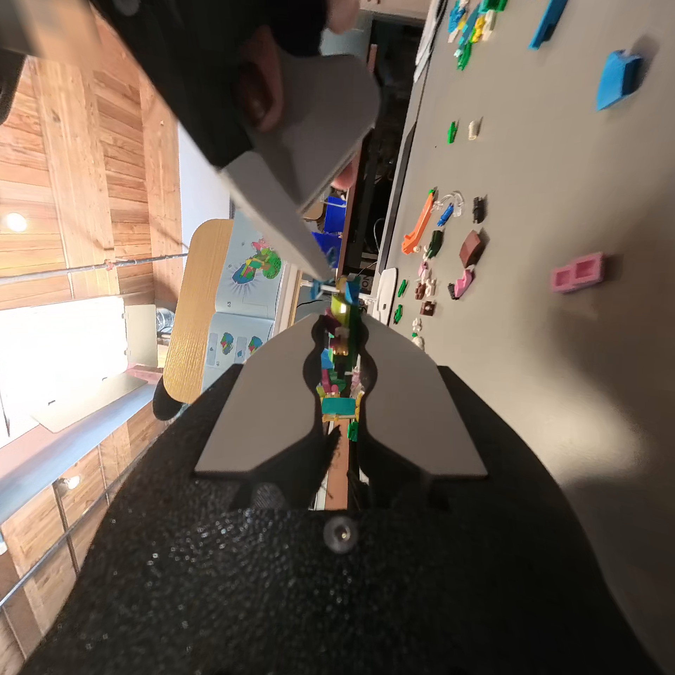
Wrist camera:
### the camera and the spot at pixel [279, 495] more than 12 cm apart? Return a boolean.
False

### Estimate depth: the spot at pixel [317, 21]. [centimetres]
The depth is 8.3 cm.

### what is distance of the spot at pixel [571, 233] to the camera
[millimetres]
The spot at pixel [571, 233] sits about 96 mm away.

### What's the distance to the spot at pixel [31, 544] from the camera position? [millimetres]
2835 mm from the camera.

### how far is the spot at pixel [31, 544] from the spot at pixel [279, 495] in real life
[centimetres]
Looks like 460.1 cm.

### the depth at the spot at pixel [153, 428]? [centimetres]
Roughly 455.2 cm from the viewpoint.

